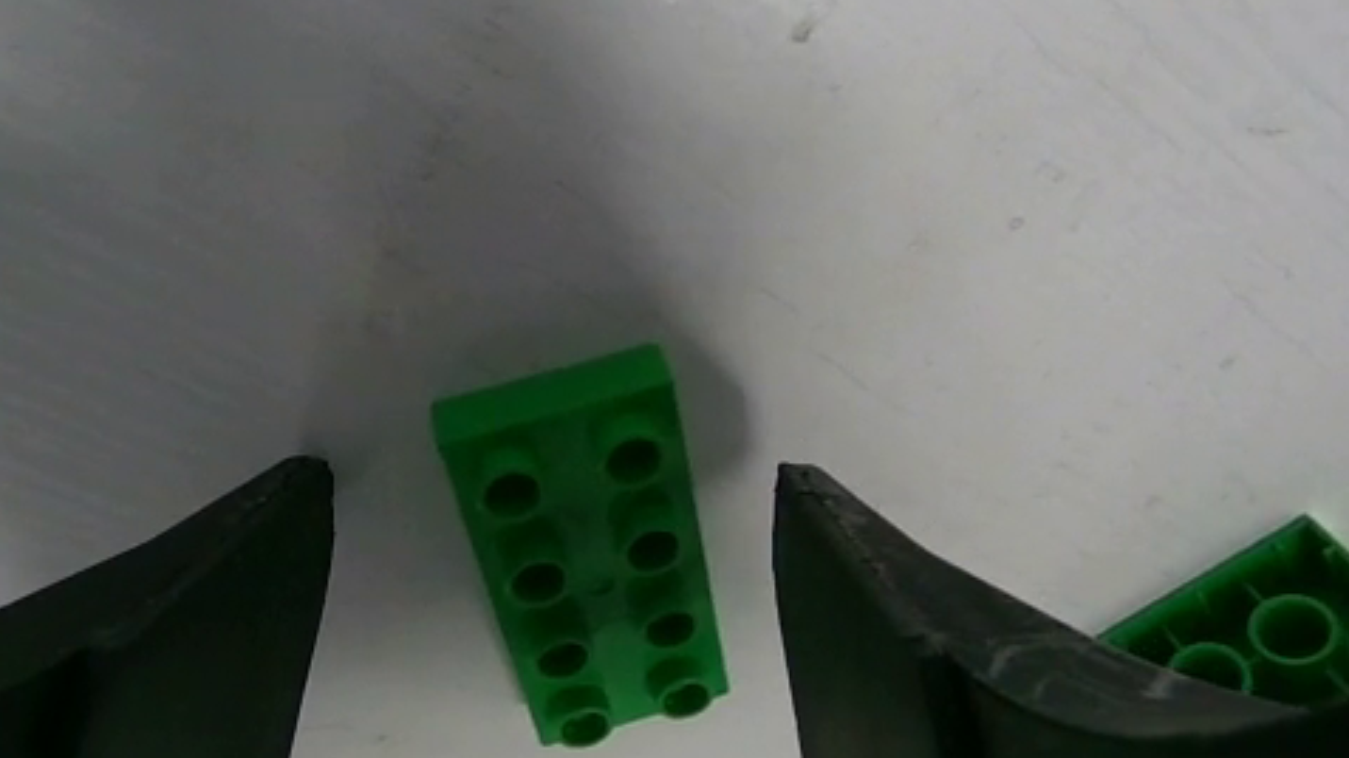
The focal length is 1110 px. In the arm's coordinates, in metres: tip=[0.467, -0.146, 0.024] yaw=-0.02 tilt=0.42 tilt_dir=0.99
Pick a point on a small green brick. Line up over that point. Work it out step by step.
Small green brick: at (567, 462)
Spot straight below the gripper: (546, 486)
Gap right in the image ≈ 0.002 m
Gap up in the image ≈ 0.006 m
Image right, in the arm's axes = (cos(yaw), sin(yaw)) = (cos(-0.02), sin(-0.02)) = (1.000, -0.020)
Image up, in the arm's axes = (-sin(yaw), cos(yaw)) = (0.020, 1.000)
Move = gap right · image right + gap up · image up = 0.002 · (1.000, -0.020) + 0.006 · (0.020, 1.000) = (0.002, 0.006) m
Goal = tip + move = (0.467, -0.146) + (0.002, 0.006) = (0.469, -0.140) m
Distance to move = √(0.002² + 0.006²) = 0.006 m
Lined up to begin with (within 0.02 m)? 0.006 < 0.02, so yes
